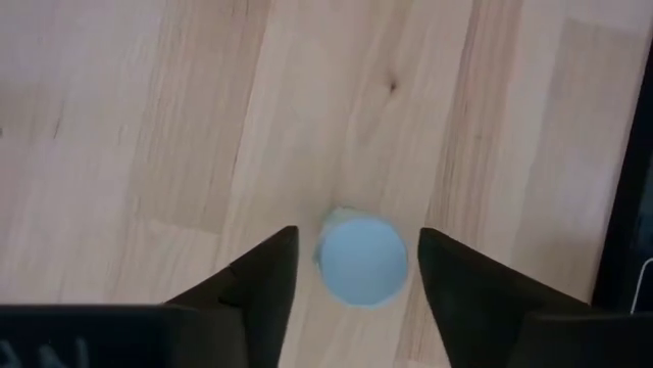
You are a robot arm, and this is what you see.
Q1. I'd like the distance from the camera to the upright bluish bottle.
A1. 9.8 centimeters.

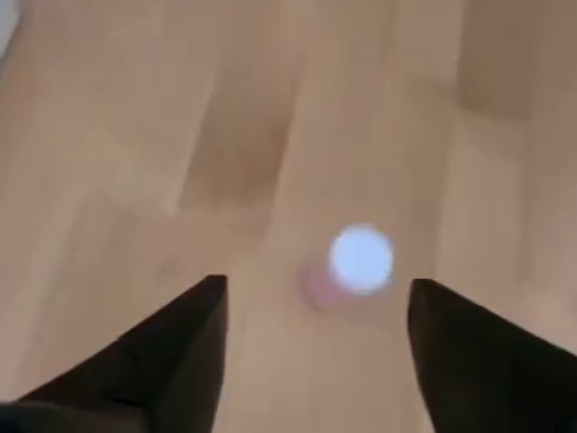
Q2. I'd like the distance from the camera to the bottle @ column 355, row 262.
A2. 21.8 centimeters.

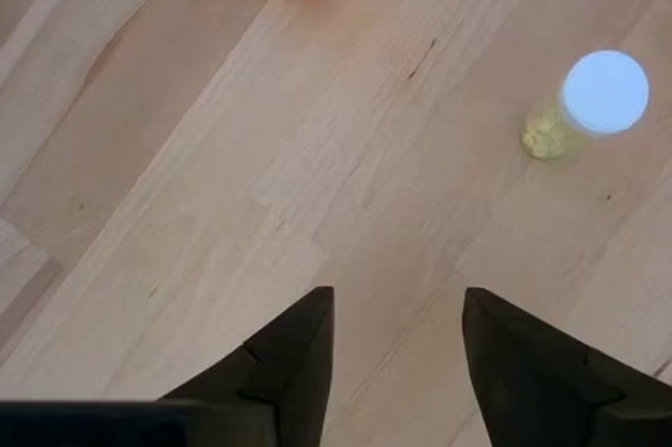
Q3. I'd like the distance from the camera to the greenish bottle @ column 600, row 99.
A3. 15.0 centimeters.

